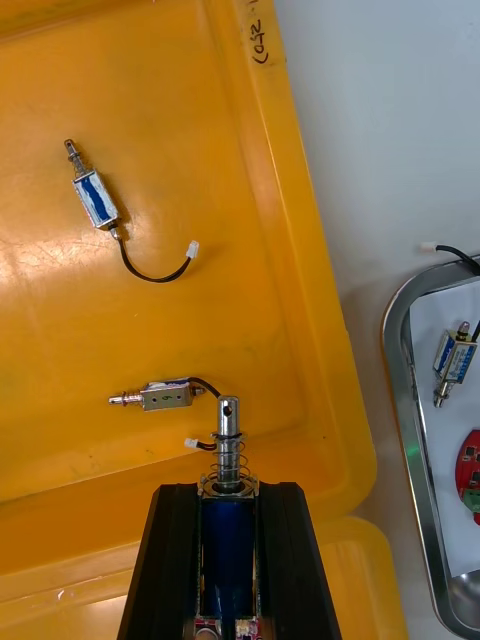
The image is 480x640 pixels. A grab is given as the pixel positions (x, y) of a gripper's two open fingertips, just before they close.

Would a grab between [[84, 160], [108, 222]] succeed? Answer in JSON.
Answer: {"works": false, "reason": "too_narrow"}

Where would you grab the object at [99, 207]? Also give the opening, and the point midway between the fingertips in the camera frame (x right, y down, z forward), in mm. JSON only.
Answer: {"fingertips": [[68, 206], [124, 176]], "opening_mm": 37, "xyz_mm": [-78, -69, 229]}

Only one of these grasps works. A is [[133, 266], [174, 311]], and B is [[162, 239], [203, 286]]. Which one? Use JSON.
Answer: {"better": "B", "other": "misses"}

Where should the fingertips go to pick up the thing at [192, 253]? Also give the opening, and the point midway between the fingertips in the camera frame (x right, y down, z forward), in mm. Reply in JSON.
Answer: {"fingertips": [[164, 249], [198, 283]], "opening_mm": 28, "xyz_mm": [-29, -26, 235]}

